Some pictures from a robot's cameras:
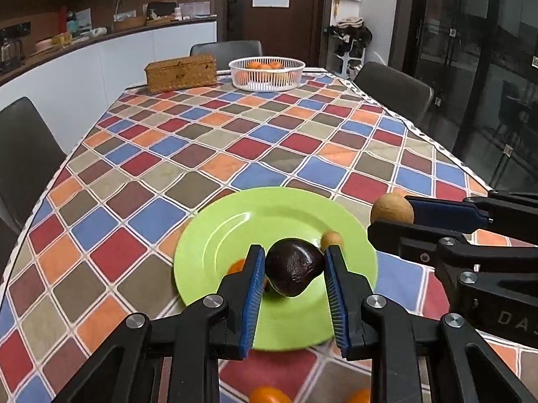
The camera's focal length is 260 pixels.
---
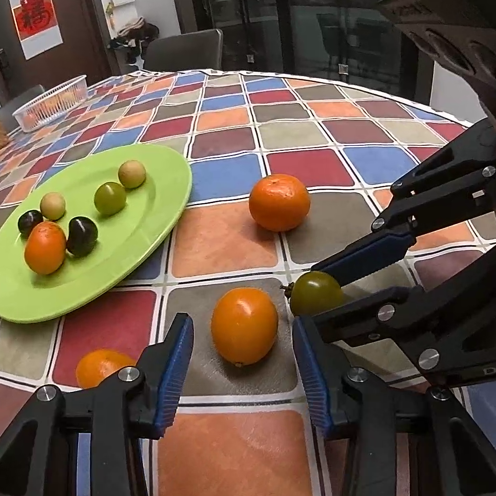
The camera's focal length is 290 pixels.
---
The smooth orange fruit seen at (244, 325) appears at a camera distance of 5 inches.
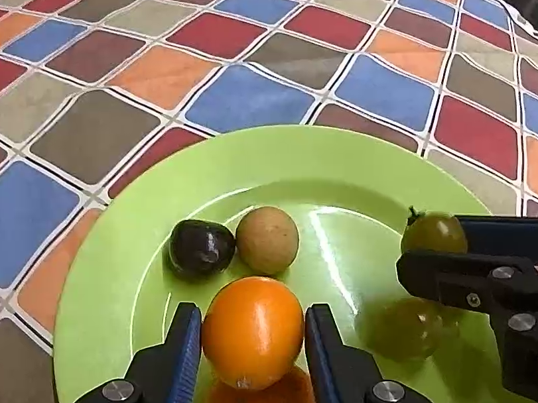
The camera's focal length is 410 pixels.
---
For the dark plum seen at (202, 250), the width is 1 inch.
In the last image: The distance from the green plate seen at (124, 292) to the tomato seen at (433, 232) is 5 inches.
